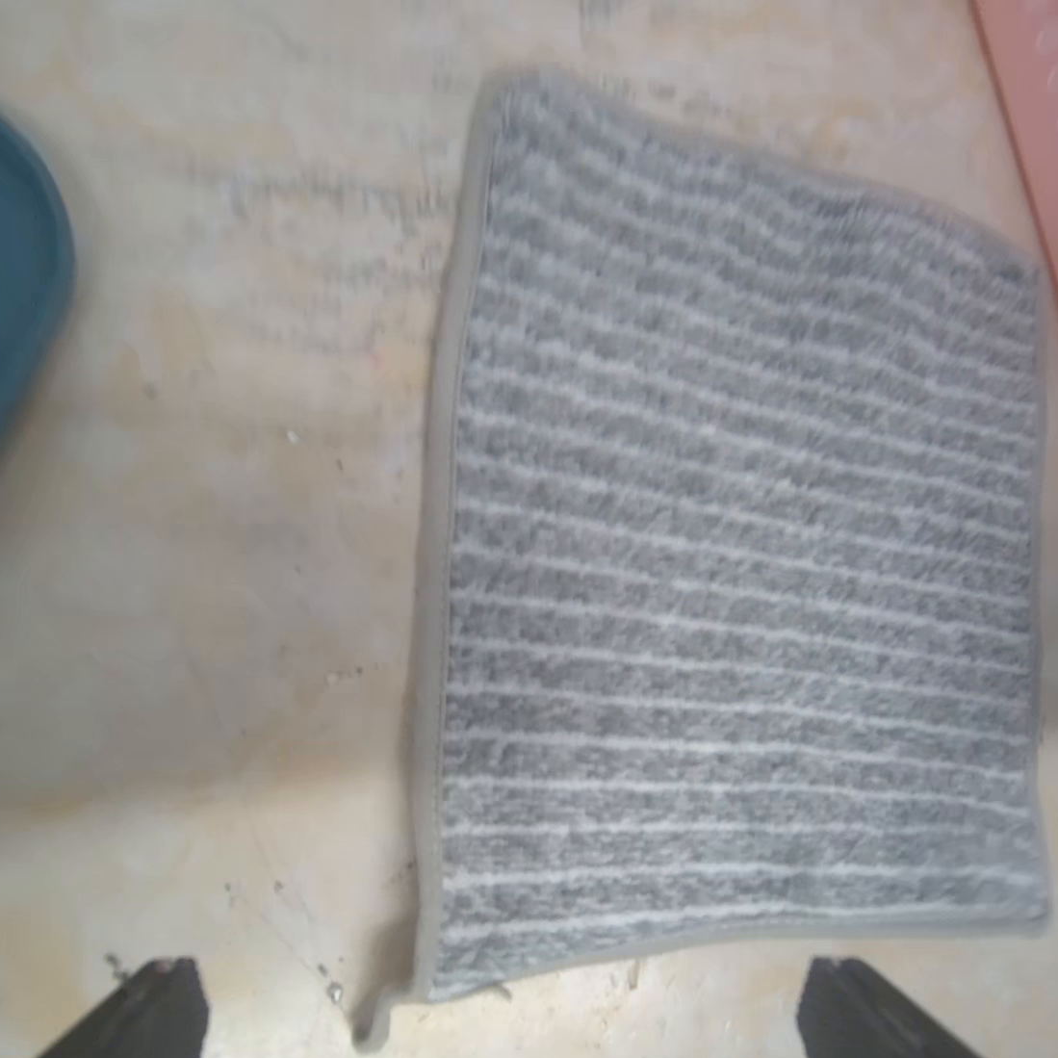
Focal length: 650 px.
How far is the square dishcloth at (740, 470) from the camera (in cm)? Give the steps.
Real size ≈ 24.9 cm
Edge pixels: (725, 938), (751, 151)
Size in the image = √((751 - 725)² + (938 - 151)²) = 787 px
Distance = focal length · real size / size in the image = 650 · 24.9 / 787 = 20.6 cm
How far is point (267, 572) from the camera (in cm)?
17.2
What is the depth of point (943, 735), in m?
0.233
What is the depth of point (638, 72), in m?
0.218
